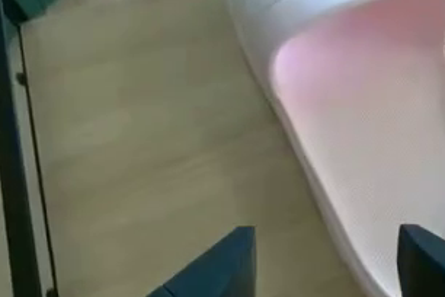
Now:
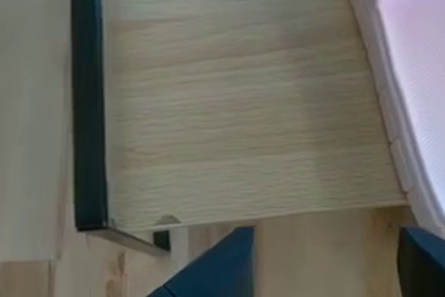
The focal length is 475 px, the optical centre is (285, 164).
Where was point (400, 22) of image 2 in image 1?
[304, 105]
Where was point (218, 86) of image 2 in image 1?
[154, 199]
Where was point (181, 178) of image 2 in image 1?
[131, 295]
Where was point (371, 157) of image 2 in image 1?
[308, 236]
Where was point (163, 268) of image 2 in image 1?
out of view
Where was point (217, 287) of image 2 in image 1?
on the gripper
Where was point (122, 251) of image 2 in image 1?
out of view
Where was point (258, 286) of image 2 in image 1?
out of view
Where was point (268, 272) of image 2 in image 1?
out of view
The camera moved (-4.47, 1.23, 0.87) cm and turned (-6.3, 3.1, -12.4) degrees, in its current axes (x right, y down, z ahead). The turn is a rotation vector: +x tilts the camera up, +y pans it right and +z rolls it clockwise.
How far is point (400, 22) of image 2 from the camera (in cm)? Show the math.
Same point in image 1: (304, 105)
Lens distortion: small
With the camera's turn undone = (304, 105) rotated by (6.3, -3.1, 12.4) degrees = (297, 54)
Disparity in x = 297 − 400 = -103 px
Pixels from centre = 297 − 285 = 12 px
Depth = (focal length × move right − pixels from centre × move ahead) / disparity = (475 × (-4.47) − 12 × 0.87) / (-103) = (-2123.25 − 10.44) / (-103) = -2133.69 / (-103) = 20.7 cm
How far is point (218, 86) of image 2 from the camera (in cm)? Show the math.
Same point in image 1: (154, 199)
Lens distortion: small
With the camera's turn undone = (154, 199) rotated by (6.3, -3.1, 12.4) degrees = (127, 115)
Disparity in x = 127 − 218 = -91 px
Pixels from centre = 127 − 285 = -158 px
Depth = (focal length × move right − pixels from centre × move ahead) / disparity = (475 × (-4.47) − (-158) × 0.87) / (-91) = (-2123.25 − (-137.46)) / (-91) = -1985.79 / (-91) = 21.8 cm
